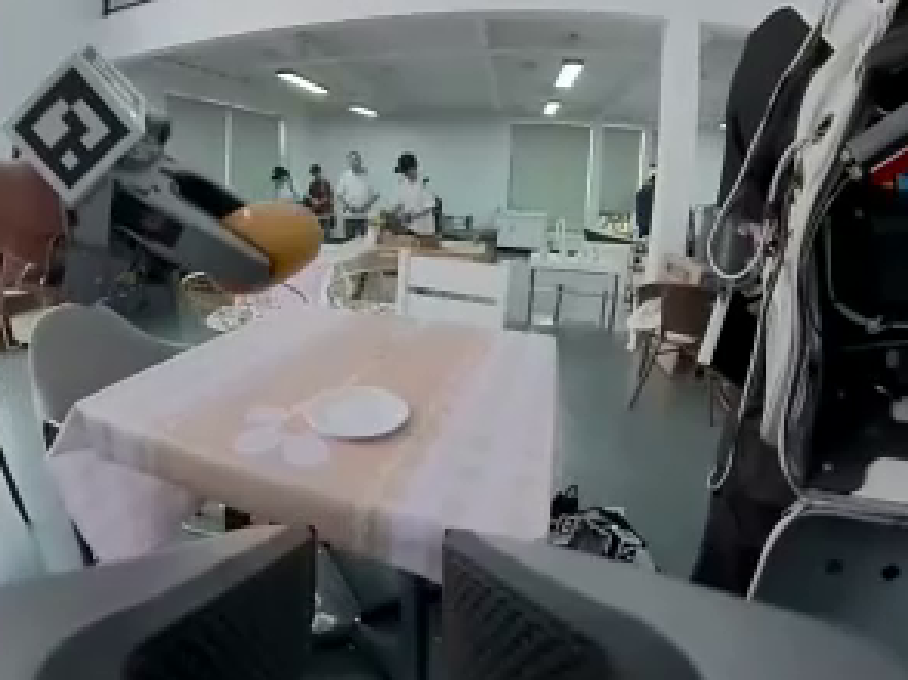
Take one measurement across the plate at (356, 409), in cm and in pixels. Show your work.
Physical span ≈ 16.3 cm
Edge pixels: (301, 414), (412, 414)
Apparent span = 412 - 301 = 111 px
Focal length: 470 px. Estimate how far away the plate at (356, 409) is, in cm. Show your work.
Depth = focal length * physical span / apparent span = 470 * 16.3 / 111 = 69.0 cm
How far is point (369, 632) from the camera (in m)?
1.033
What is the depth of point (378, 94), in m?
5.415
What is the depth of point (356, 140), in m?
5.681
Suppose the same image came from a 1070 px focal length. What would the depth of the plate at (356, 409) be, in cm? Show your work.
Depth = focal length * physical span / apparent span = 1070 * 16.3 / 111 = 157.1 cm
